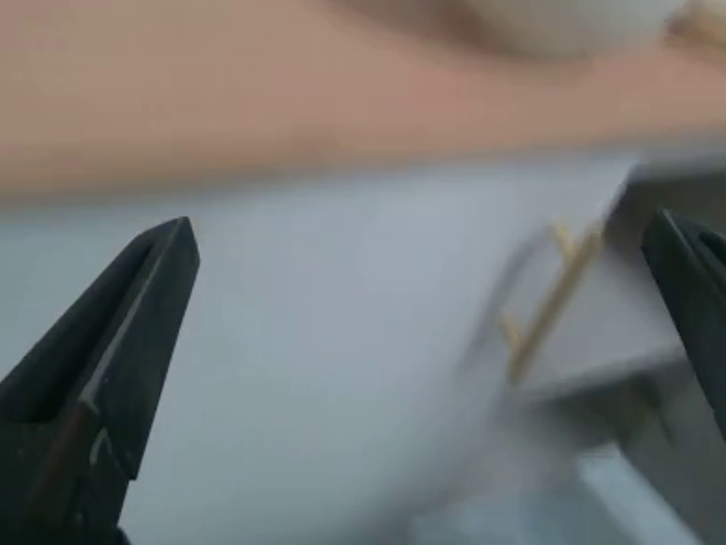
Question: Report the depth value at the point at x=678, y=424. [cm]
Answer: 74.1 centimetres.

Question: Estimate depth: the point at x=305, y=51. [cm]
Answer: 24.7 centimetres.

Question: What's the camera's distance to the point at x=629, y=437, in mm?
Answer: 819 millimetres.

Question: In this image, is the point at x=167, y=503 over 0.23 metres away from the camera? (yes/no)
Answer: Yes.

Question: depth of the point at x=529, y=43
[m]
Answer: 0.266 metres.

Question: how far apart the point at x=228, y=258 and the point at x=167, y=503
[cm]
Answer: 25.7 centimetres.

